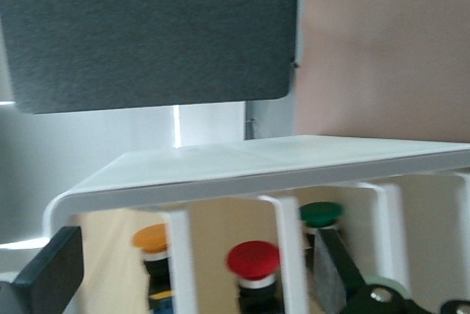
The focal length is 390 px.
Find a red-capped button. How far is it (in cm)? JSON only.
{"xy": [253, 259], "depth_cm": 27.4}
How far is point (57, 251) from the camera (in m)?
0.128
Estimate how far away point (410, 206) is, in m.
0.276
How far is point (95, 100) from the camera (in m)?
2.646
